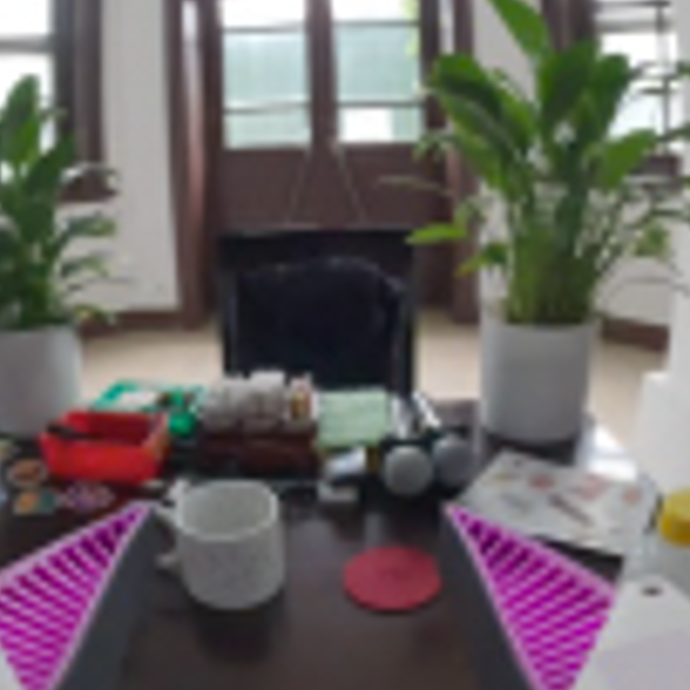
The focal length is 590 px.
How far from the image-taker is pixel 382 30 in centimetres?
416.2

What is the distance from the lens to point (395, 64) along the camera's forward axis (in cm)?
427.3

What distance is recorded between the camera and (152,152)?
384.6cm

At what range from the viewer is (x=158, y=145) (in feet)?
12.597

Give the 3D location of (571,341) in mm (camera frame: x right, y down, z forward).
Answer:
(301, 1, 747)

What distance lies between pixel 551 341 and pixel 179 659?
577mm

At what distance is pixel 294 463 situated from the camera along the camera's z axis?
73.0cm

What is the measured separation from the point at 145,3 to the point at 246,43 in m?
0.906

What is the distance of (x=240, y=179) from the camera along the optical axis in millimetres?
4489

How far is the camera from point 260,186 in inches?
178.25

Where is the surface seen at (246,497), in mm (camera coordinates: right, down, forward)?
(-88, 143, 534)

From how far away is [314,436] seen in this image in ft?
2.463

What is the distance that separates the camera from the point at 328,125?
172.95 inches

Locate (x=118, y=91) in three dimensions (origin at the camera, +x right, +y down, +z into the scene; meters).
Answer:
(-1.574, -1.761, 3.660)
